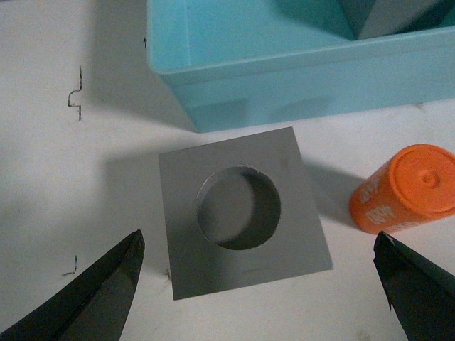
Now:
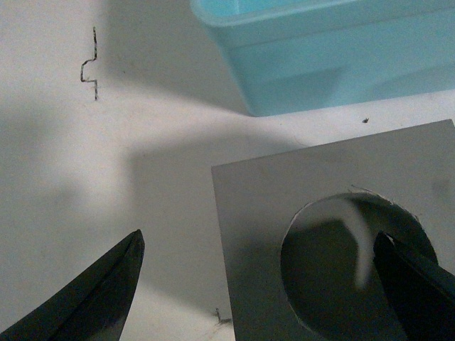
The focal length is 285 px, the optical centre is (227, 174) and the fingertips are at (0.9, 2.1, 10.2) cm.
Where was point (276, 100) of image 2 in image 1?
[209, 120]
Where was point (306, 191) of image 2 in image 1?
[213, 166]
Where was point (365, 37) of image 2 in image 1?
[251, 81]
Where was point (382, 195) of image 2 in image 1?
[253, 167]
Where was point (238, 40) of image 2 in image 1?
[175, 81]
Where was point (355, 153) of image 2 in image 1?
[240, 145]
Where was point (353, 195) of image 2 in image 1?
[240, 169]
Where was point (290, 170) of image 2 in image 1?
[204, 155]
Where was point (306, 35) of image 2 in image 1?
[214, 80]
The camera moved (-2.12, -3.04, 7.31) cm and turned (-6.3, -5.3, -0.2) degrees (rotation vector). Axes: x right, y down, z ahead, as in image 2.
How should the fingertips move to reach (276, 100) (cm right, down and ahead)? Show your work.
Match in image 1: (209, 120)
Lens distortion: small
Corrected for the turn = (209, 120) rotated by (6.3, 5.3, 0.2) degrees = (236, 87)
Disparity in x = 236 − 276 = -40 px
Pixels from centre = 236 − 227 = 9 px
Depth = (focal length × move right − pixels from centre × move ahead) ÷ disparity = (285 × (-2.12) − 9 × 7.31) ÷ (-40) = (-604.2 − 65.79) ÷ (-40) = -669.99 ÷ (-40) = 16.7 cm
Right of the camera = (x − centre x) × depth ÷ focal length = (276 − 227) × 16.7 ÷ 285 = 2.9 cm
Down from the camera = (y − centre y) × depth ÷ focal length = (100 − 174) × 16.7 ÷ 285 = -4.3 cm
From the fingertips = (right, down, depth) − fingertips = (2.9, -4.3, 16.7) − (0.9, 2.1, 10.2) = (2.0, -6.4, 6.5) cm
Between the fingers? no
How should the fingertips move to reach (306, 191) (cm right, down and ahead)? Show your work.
Match in image 1: (213, 166)
Lens distortion: small
Corrected for the turn = (213, 166) rotated by (6.3, 5.3, 0.2) degrees = (239, 134)
Disparity in x = 239 − 306 = -67 px
Pixels from centre = 239 − 227 = 12 px
Depth = (focal length × move right − pixels from centre × move ahead) ÷ disparity = (285 × (-2.12) − 12 × 7.31) ÷ (-67) = (-604.2 − 87.72) ÷ (-67) = -691.92 ÷ (-67) = 10.3 cm
Right of the camera = (x − centre x) × depth ÷ focal length = (306 − 227) × 10.3 ÷ 285 = 2.9 cm
Down from the camera = (y − centre y) × depth ÷ focal length = (191 − 174) × 10.3 ÷ 285 = 0.6 cm
From the fingertips = (right, down, depth) − fingertips = (2.9, 0.6, 10.3) − (0.9, 2.1, 10.2) = (2.0, -1.5, 0.1) cm
Between the fingers? maybe
